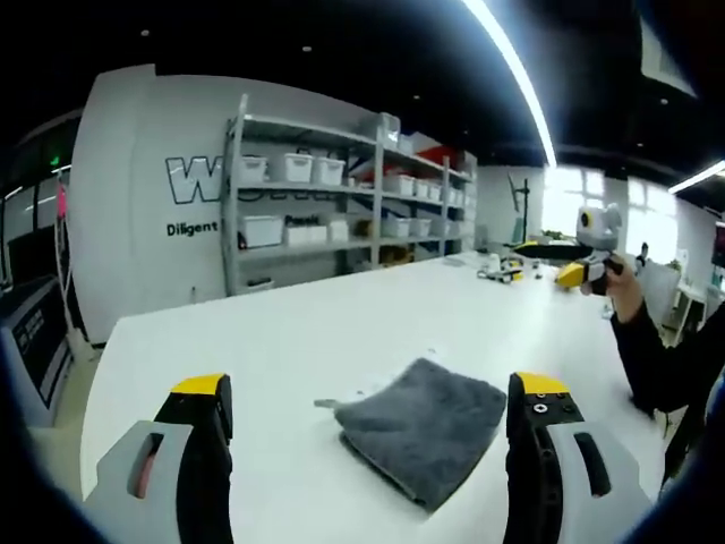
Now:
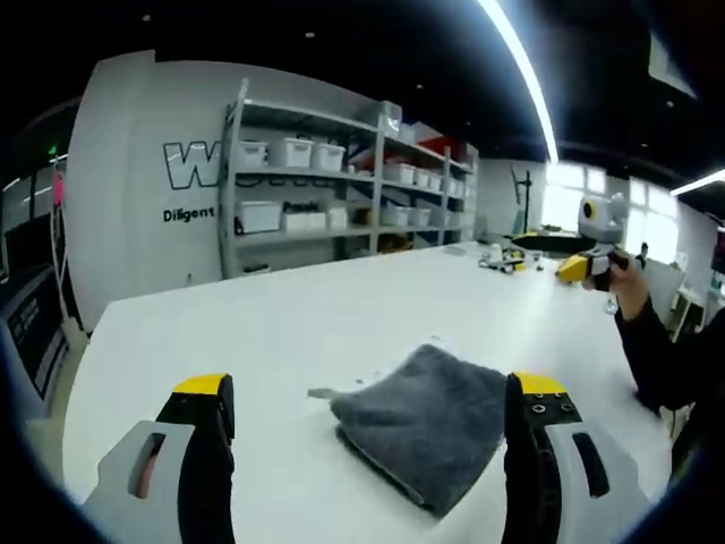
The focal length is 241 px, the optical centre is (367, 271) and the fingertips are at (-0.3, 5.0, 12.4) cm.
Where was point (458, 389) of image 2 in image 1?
[446, 399]
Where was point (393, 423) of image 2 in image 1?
[388, 429]
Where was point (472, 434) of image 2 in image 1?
[459, 438]
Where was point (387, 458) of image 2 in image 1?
[384, 459]
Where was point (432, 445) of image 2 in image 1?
[423, 448]
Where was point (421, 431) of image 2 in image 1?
[414, 436]
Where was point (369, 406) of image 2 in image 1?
[368, 414]
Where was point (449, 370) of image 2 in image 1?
[441, 381]
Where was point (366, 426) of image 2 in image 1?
[364, 432]
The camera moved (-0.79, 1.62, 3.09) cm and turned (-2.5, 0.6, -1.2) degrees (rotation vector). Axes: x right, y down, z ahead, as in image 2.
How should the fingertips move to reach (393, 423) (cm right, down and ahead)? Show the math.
In image 1: (388, 429)
Lens distortion: large, but it has little effect on this depth
Corrected for the turn = (388, 429) rotated by (2.5, -0.6, 1.2) degrees = (382, 415)
Parallax in x = 382 - 393 = -11 px
Pixels from centre = 382 - 367 = 15 px
Depth = (focal length * move right - pixels from centre * move ahead) / parallax = (241 * (-0.79) - 15 * 3.09) / (-11) = (-190.39 - 46.35) / (-11) = -236.74 / (-11) = 21.5 cm
Right of the camera ≈ 2.7 cm
Down from the camera ≈ 16.0 cm
From the fingertips = (right, down, depth) - fingertips = (2.7, 16.0, 21.5) - (-0.3, 5.0, 12.4) = (3.0, 11.0, 9.1) cm
Would closing now pinch that exact spot? no
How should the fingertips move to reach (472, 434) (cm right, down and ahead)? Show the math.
In image 1: (459, 438)
Lens distortion: too large to triangulate
Depth ≈ 19.5 cm
Right of the camera ≈ 11.3 cm
Down from the camera ≈ 17.4 cm
From the fingertips = (right, down, depth) - fingertips = (11.3, 17.4, 19.5) - (-0.3, 5.0, 12.4) = (11.6, 12.4, 7.1) cm
Would closing now pinch that exact spot? no
